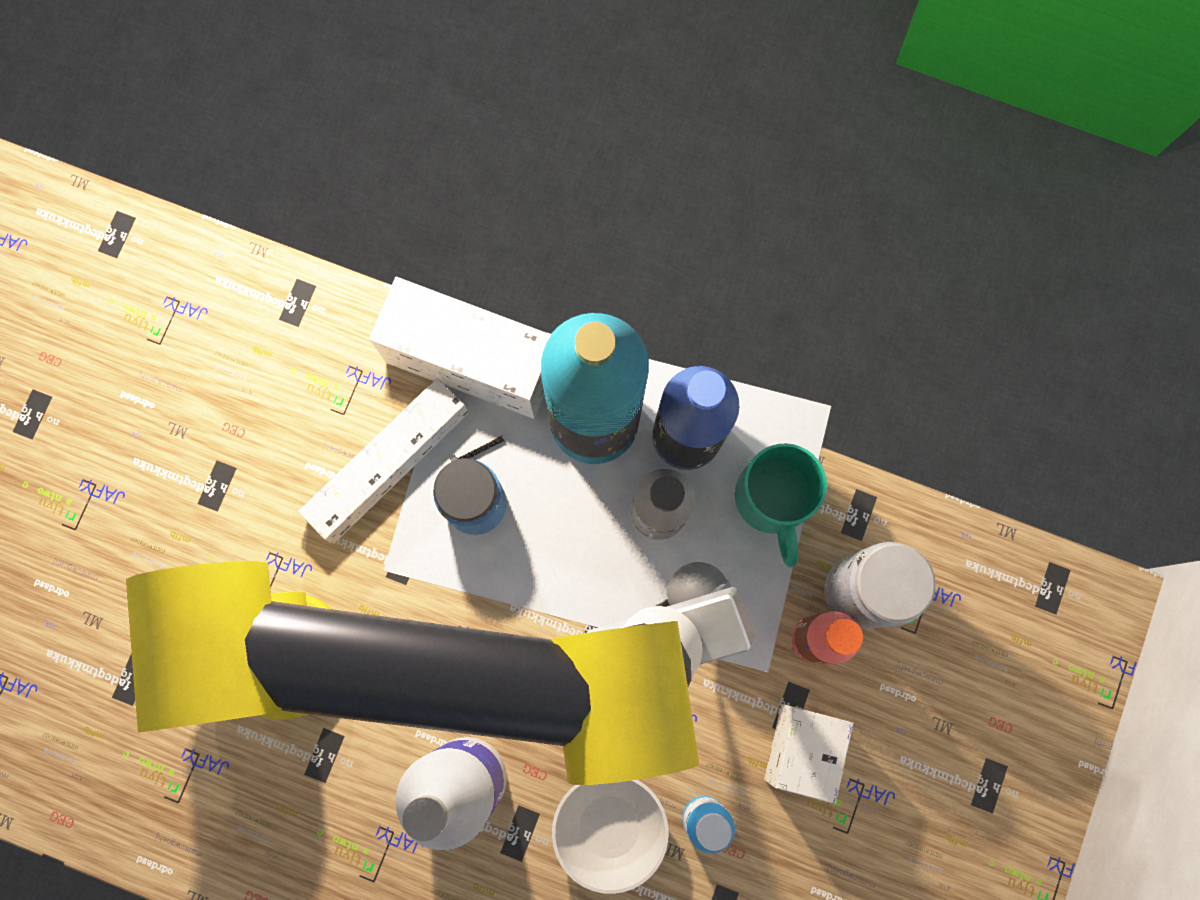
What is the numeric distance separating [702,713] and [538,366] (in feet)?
1.198

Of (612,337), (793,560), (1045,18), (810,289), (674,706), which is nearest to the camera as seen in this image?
(674,706)

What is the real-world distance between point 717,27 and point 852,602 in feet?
4.841

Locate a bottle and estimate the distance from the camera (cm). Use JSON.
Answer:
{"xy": [694, 417], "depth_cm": 104.2}

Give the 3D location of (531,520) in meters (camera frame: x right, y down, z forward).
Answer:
(-0.067, 0.069, 1.212)

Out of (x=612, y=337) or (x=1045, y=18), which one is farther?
(x=1045, y=18)

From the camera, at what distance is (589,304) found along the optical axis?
7.107 ft

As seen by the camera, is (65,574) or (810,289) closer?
(65,574)

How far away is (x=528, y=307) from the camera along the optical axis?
2165 mm

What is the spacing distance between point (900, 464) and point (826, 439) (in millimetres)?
133

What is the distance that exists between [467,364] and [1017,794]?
25.86 inches

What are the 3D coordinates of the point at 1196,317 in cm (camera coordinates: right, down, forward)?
(104.3, -23.2, 216.9)

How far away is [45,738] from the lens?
117.5 cm

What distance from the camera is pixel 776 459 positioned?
121.7 cm

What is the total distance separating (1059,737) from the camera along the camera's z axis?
3.874 ft

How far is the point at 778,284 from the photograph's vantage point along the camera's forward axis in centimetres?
217.4

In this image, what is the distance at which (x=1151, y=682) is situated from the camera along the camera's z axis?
114.9 centimetres

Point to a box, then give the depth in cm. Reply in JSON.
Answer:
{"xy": [384, 462], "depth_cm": 117.6}

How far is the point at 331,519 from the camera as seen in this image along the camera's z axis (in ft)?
3.829
